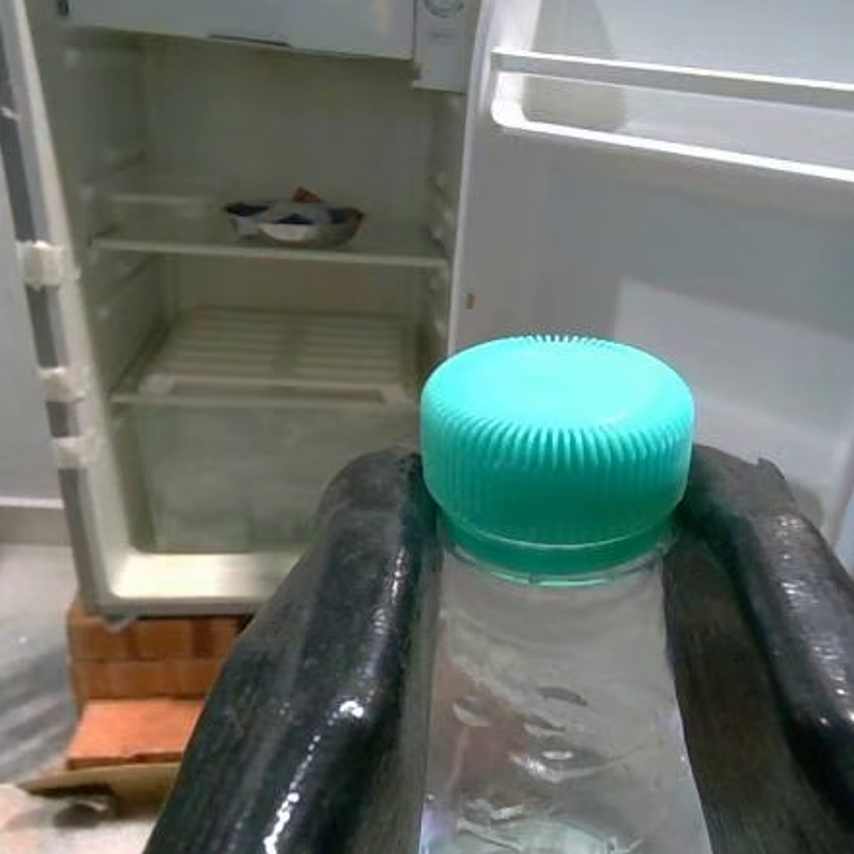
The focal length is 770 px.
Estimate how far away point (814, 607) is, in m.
0.063
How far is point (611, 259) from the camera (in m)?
0.658
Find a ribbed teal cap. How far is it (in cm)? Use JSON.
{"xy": [557, 439], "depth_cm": 7.3}
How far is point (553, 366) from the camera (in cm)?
8.6
